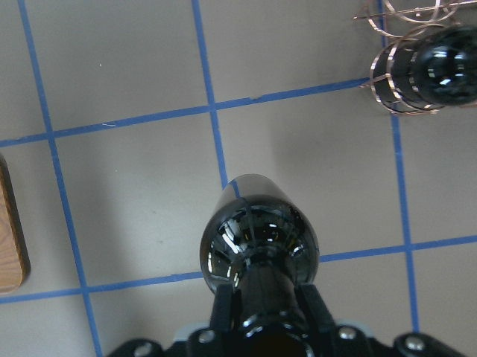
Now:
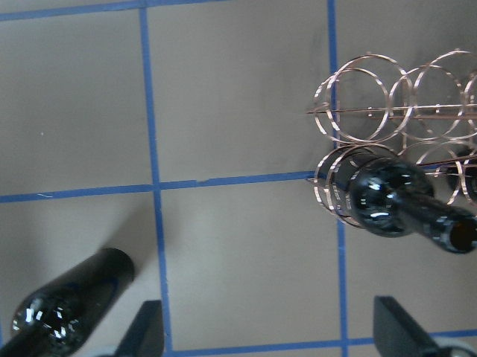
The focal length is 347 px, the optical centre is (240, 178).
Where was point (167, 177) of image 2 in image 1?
[222, 97]
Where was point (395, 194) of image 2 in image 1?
[463, 53]
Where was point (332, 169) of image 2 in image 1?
[390, 60]
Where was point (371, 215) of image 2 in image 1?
[441, 83]
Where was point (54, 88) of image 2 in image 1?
[108, 20]
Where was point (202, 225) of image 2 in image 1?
[259, 142]
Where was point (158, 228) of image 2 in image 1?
[217, 148]
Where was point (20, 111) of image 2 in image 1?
[79, 46]
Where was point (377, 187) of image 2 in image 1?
[443, 54]
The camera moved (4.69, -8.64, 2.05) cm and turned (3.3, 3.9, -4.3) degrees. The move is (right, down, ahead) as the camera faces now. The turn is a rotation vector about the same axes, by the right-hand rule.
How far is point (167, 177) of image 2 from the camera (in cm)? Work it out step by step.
In image 1: (222, 97)
Lens distortion: small
Corrected for the turn = (222, 97) rotated by (-3.3, -3.9, 4.3) degrees = (204, 115)
Shift in y = 115 - 177 = -62 px
Pixels from centre = 115 - 178 = -63 px
Depth = (focal length × move down - pixels from centre × move ahead) / shift = (347 × (-8.64) - (-63) × 2.05) / (-62) = (-2998.08 - (-129.15)) / (-62) = -2868.93 / (-62) = 46.3 cm
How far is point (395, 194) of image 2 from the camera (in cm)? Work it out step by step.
In image 1: (463, 53)
Lens distortion: small
Corrected for the turn = (463, 53) rotated by (-3.3, -3.9, 4.3) degrees = (435, 95)
Shift in y = 95 - 194 = -99 px
Pixels from centre = 95 - 178 = -83 px
Depth = (focal length × move down - pixels from centre × move ahead) / shift = (347 × (-8.64) - (-83) × 2.05) / (-99) = (-2998.08 - (-170.15)) / (-99) = -2827.93 / (-99) = 28.6 cm
